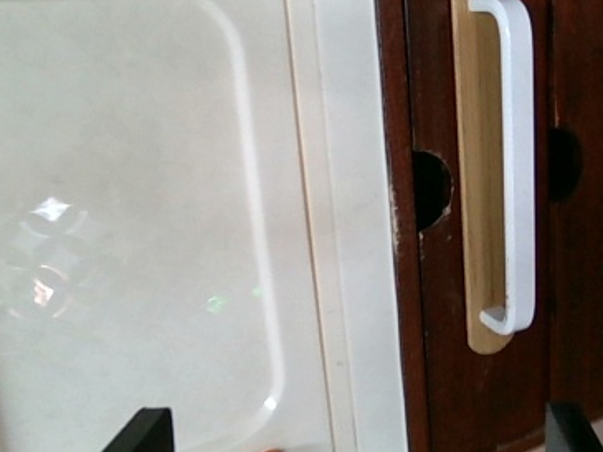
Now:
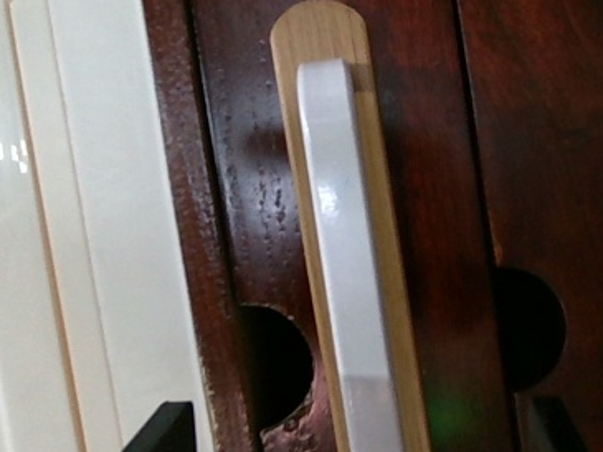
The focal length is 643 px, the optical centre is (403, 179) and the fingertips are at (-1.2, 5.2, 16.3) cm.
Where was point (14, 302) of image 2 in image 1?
[269, 148]
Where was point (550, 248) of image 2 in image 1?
[581, 118]
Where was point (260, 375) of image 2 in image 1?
[421, 196]
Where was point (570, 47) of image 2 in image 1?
out of view
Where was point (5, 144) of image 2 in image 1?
[270, 32]
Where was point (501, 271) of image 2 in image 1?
[556, 131]
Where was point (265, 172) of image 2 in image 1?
[436, 63]
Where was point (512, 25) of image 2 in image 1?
out of view
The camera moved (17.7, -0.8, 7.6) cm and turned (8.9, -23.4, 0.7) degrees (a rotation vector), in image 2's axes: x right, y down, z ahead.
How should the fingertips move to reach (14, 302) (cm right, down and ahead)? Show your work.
Same point in image 1: (269, 148)
Lens distortion: small
With the camera's turn undone = (269, 148) rotated by (-8.9, 23.4, -0.7) degrees = (536, 250)
Shift in x = 536 - 14 = 522 px
Pixels from centre = 536 - 403 = 133 px
Depth = (focal length × move right - pixels from centre × move ahead) / shift = (643 × 17.7 - 133 × 7.6) / 522 = (11381.1 - 1010.8) / 522 = 10370.3 / 522 = 19.9 cm
Right of the camera ≈ -12.2 cm
Down from the camera ≈ 3.9 cm
From the fingertips = (right, down, depth) - fingertips = (-12.2, 3.9, 19.9) - (-1.2, 5.2, 16.3) = (-11.0, -1.3, 3.6) cm
Between the fingers? no
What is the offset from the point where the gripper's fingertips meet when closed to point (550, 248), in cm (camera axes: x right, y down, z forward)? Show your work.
Same point in image 1: (581, 118)
Lens distortion: small
With the camera's turn undone = (581, 118) rotated by (-8.9, 23.4, -0.7) degrees = (920, 213)
Shift in x = 920 - 550 = 370 px
Pixels from centre = 920 - 403 = 517 px
Depth = (focal length × move right - pixels from centre × move ahead) / shift = (643 × 17.7 - 517 × 7.6) / 370 = (11381.1 - 3929.2) / 370 = 7451.9 / 370 = 20.1 cm
Right of the camera = (x - centre x) × depth / focal length = (550 - 403) × 20.1 / 643 = 4.6 cm
Down from the camera = (y - centre y) × depth / focal length = (248 - 179) × 20.1 / 643 = 2.2 cm
From the fingertips = (right, down, depth) - fingertips = (4.6, 2.2, 20.1) - (-1.2, 5.2, 16.3) = (5.8, -3.0, 3.8) cm
Between the fingers? no
